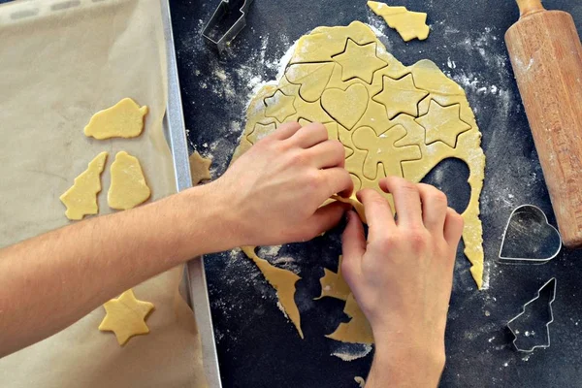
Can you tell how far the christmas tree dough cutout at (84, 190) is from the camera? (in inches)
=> Somewhere near 36.2 inches.
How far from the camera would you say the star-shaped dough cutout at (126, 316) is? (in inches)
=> Approximately 34.6 inches.
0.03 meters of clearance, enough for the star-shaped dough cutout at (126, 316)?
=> no
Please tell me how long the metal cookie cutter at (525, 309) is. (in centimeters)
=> Estimated 9.0 centimeters.
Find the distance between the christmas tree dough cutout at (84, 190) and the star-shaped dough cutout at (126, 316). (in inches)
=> They're about 5.9 inches apart.
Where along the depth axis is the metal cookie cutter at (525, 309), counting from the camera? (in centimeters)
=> Approximately 92.1 centimeters.
